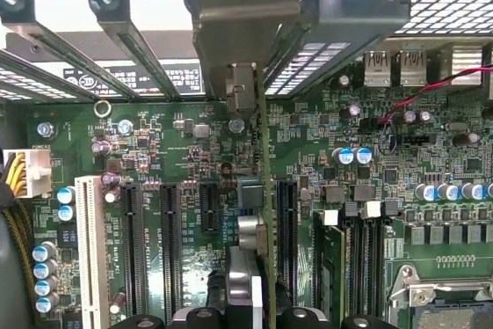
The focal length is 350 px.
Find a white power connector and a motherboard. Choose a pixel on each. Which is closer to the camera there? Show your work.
White power connector: at (36, 158), depth ≈ 16.6 cm
Motherboard: at (391, 231), depth ≈ 18.9 cm
Comparison: 16.6 < 18.9
Closer: white power connector
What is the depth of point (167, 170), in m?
0.184
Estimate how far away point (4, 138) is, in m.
0.172
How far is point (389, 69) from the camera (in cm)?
16.7
